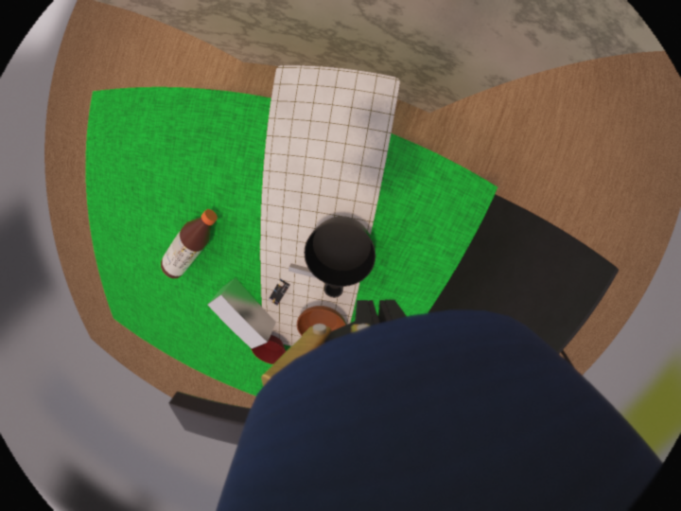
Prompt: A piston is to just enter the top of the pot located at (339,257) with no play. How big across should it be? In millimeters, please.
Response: 119

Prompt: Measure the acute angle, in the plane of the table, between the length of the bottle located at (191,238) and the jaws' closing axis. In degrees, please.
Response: 39

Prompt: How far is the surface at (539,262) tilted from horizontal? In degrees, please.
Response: 90

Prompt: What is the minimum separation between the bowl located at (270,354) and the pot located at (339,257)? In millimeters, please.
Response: 237

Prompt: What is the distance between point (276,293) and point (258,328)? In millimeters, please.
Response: 91

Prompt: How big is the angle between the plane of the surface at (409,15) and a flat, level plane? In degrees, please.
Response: 90

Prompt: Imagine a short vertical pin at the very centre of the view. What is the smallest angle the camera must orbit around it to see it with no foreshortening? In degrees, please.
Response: 63

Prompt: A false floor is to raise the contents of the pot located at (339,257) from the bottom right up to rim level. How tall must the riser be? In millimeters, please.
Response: 47

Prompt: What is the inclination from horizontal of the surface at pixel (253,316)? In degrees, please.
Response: 90

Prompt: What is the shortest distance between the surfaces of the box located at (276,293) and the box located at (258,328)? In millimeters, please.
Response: 35

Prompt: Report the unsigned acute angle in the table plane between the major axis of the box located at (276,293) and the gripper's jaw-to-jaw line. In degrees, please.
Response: 58

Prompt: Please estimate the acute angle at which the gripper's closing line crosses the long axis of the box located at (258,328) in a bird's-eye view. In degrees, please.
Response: 55

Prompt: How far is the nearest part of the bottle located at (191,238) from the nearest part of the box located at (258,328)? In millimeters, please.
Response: 94

